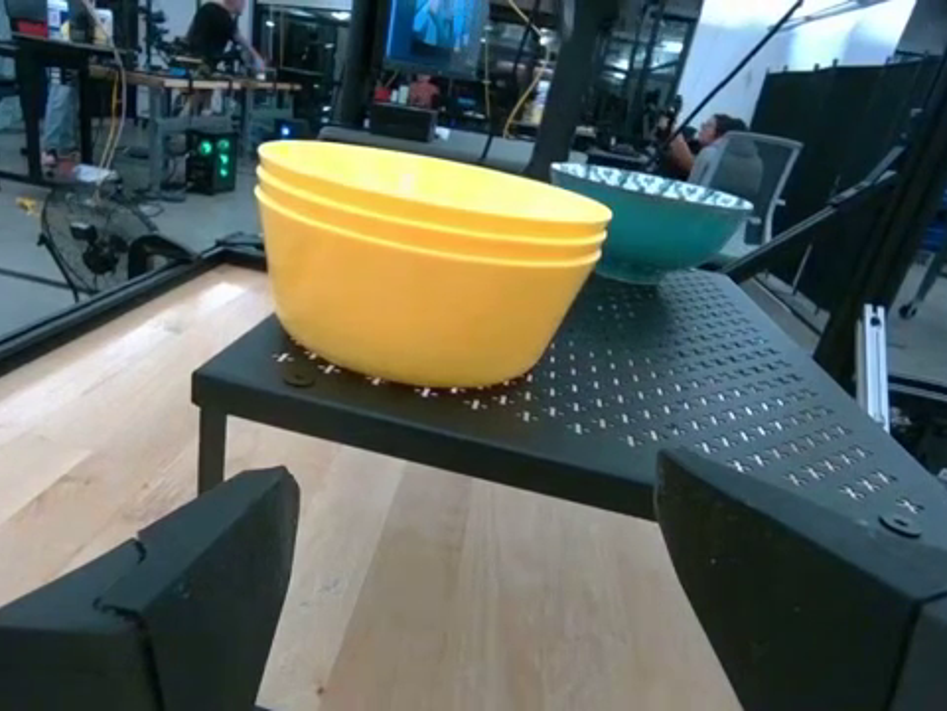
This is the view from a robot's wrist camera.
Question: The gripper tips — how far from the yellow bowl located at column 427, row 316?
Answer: About 8.7cm.

